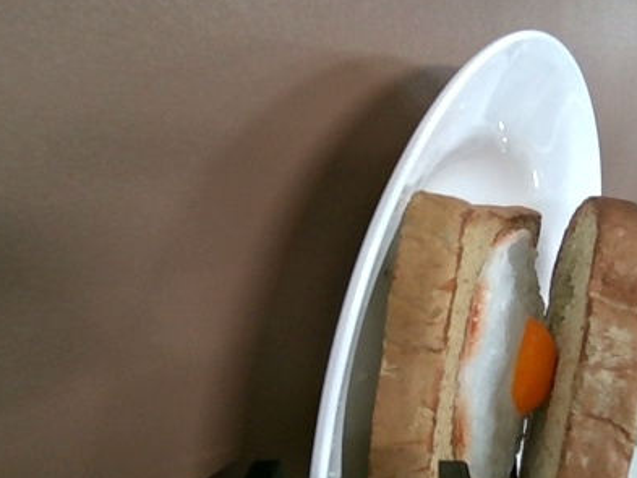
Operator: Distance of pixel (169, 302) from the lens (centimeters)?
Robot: ~13.3 centimeters
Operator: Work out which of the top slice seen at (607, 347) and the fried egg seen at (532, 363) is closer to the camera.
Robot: the top slice
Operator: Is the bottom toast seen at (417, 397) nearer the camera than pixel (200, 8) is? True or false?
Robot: false
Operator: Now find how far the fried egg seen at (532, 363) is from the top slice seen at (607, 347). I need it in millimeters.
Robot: ~39 millimeters
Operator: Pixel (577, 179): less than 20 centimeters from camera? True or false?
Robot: false
